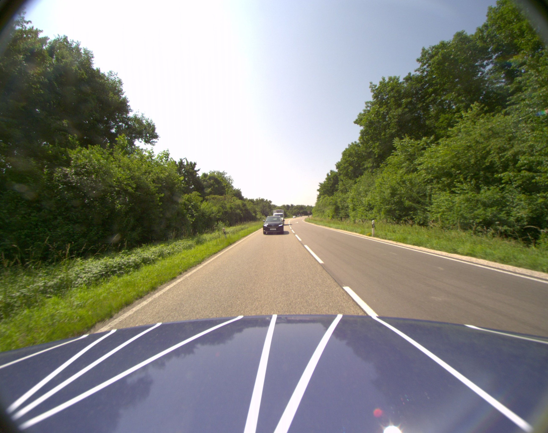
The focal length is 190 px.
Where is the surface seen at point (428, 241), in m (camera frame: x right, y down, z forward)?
(6.97, 1.06, 8.76)

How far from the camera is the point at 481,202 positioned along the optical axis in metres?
9.35

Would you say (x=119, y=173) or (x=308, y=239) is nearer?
(x=119, y=173)

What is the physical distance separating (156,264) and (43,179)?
15.8 feet

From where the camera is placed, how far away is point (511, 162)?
9359mm

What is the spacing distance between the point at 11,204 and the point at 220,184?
4364 centimetres

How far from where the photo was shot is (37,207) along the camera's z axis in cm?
683

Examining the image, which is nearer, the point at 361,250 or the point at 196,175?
the point at 361,250

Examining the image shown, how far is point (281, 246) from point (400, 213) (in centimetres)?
1224

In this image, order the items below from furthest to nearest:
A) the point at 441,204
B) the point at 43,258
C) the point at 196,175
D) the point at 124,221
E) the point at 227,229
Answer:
1. the point at 196,175
2. the point at 227,229
3. the point at 441,204
4. the point at 124,221
5. the point at 43,258

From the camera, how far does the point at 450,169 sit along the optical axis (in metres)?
12.6

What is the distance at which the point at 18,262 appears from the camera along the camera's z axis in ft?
18.7

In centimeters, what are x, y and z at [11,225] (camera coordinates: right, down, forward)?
(-800, 19, 585)

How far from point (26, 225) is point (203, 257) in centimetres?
556

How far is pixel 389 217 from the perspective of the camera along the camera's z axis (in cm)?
1751

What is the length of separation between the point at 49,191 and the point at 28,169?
1.44 m

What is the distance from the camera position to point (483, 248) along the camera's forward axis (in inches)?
284

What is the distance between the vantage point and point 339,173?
217 ft

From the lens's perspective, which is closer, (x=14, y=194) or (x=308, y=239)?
(x=14, y=194)

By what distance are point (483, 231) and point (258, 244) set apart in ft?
37.8

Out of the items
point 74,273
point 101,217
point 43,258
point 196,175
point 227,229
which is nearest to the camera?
point 74,273

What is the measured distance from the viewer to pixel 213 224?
21.5 m

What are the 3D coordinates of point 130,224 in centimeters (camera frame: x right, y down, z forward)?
(-691, 29, 919)
